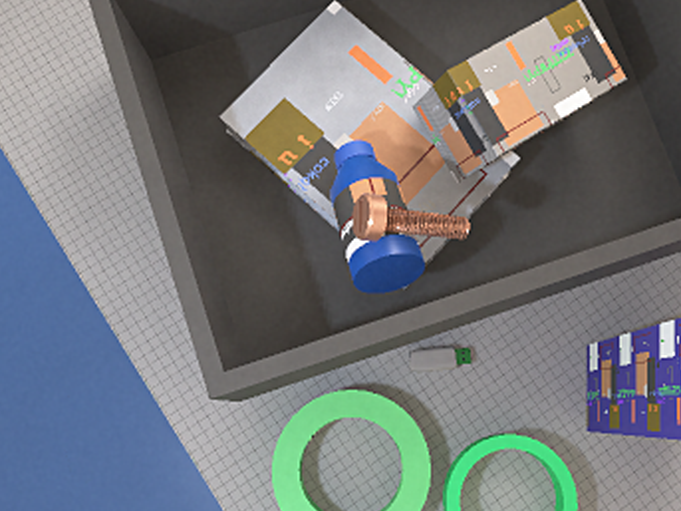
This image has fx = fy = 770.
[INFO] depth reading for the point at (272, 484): 0.556 m.
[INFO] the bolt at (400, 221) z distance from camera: 0.502 m.
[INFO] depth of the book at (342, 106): 0.601 m.
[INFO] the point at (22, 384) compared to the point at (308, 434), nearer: The point at (308, 434).
